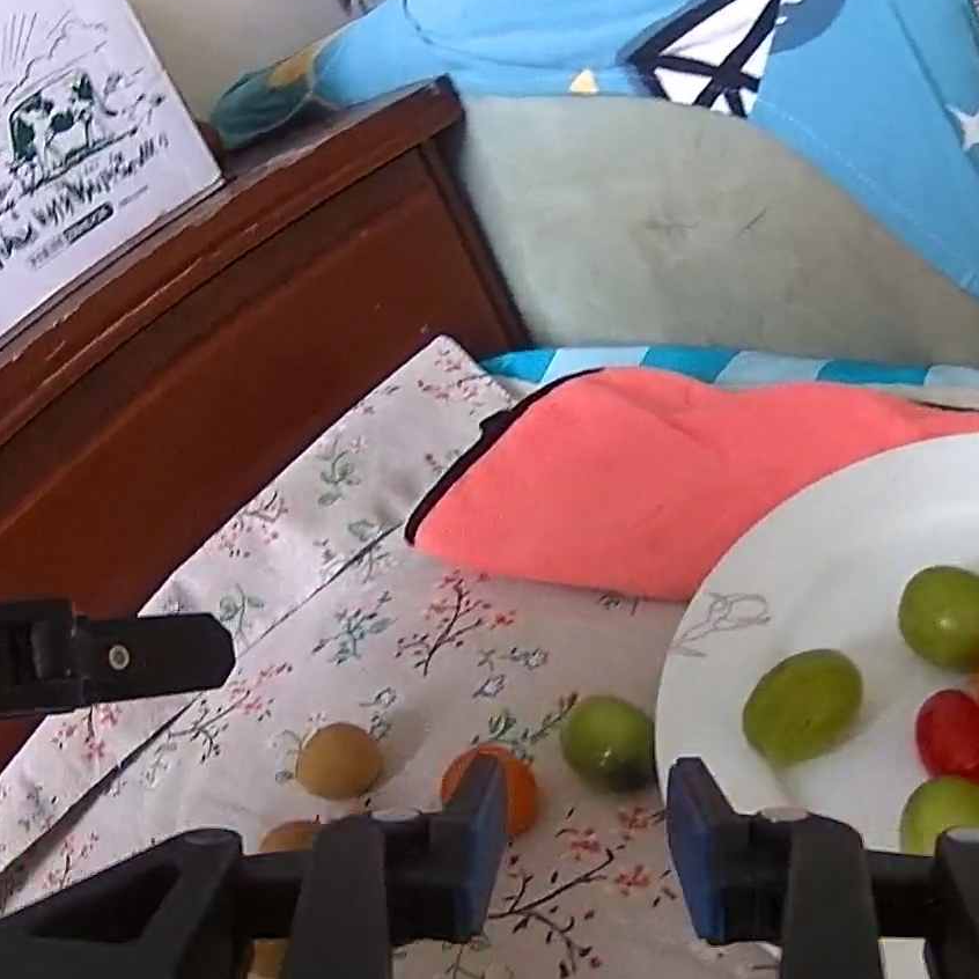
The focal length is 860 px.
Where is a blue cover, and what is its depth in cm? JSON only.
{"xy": [649, 17], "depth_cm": 33.7}
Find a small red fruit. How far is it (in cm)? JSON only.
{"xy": [956, 731], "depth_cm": 20.6}
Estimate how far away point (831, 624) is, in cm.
26.7
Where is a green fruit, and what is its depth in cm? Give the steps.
Location: (609, 743)
Edges: (603, 694), (608, 791)
Span in pixels = sqrt((608 - 603)**2 + (791 - 694)**2) = 97 px
Actual span ~ 3.0 cm
Depth = focal length * actual span / span in pixels = 860 * 3.0 / 97 = 26.6 cm
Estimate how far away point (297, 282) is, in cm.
43.4
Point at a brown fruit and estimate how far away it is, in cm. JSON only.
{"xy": [339, 760], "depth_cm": 29.0}
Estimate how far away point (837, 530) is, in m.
0.29
